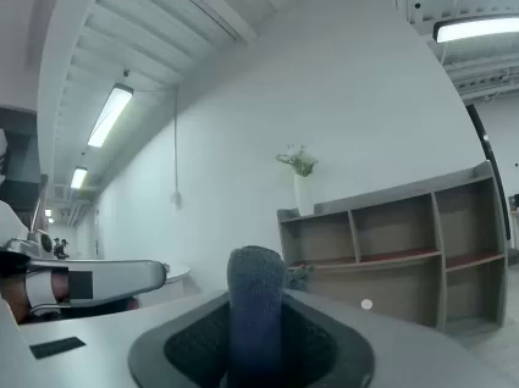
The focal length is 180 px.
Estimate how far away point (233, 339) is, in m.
0.080
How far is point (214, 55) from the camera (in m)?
1.457
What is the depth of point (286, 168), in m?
0.971
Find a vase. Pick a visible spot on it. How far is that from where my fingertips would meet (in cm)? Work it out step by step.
Where the fingertips would meet: pixel (244, 282), depth ≈ 10.7 cm
Vase: pixel (302, 187), depth ≈ 78.3 cm
Ahead = object depth − fingertip depth = 78.3 − 10.7 = 67.6 cm
Right of the fingertips ≈ 20.6 cm
Down from the fingertips ≈ -9.2 cm
Total distance = √(ahead² + right² + down²) = √(67.6² + 20.6² + (-9.2)²) = 71.3 cm
